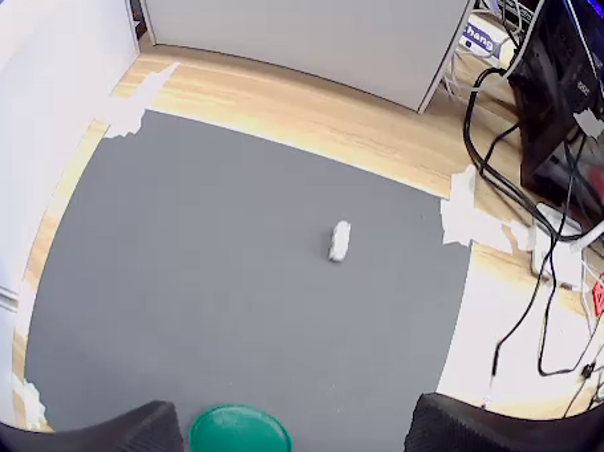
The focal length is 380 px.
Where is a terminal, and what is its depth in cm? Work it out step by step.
Pixel: (340, 240)
Edge pixels: (336, 262), (343, 220)
Span in the image = sqrt((343 - 336)^2 + (262 - 220)^2) = 43 px
True span ≈ 3.4 cm
Depth = focal length * true span / span in the image = 380 * 3.4 / 43 = 30.0 cm
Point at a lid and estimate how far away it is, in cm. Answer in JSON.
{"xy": [242, 443], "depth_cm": 24.3}
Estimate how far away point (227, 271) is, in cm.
30.3
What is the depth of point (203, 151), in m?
0.346
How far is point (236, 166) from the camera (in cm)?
34.1
